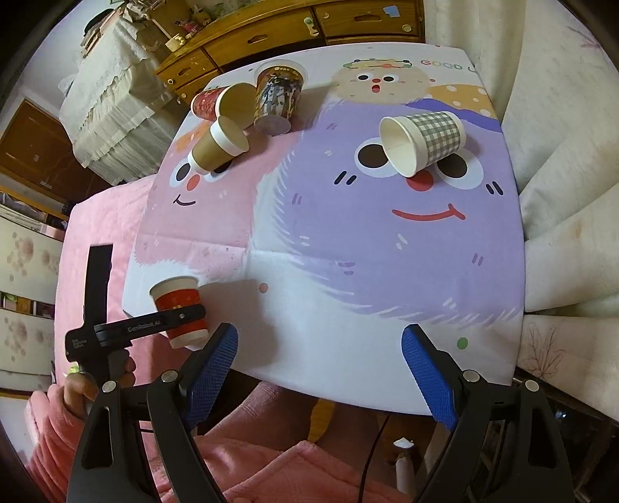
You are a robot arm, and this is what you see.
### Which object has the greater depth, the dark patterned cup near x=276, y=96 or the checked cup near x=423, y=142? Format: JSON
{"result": "dark patterned cup"}

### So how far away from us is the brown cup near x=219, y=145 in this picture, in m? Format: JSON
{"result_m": 0.304}

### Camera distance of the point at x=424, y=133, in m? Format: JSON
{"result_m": 0.203}

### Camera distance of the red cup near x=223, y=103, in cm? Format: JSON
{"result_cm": 30.0}

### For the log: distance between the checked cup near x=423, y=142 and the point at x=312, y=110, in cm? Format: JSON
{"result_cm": 21.9}

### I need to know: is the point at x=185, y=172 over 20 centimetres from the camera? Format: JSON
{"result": true}

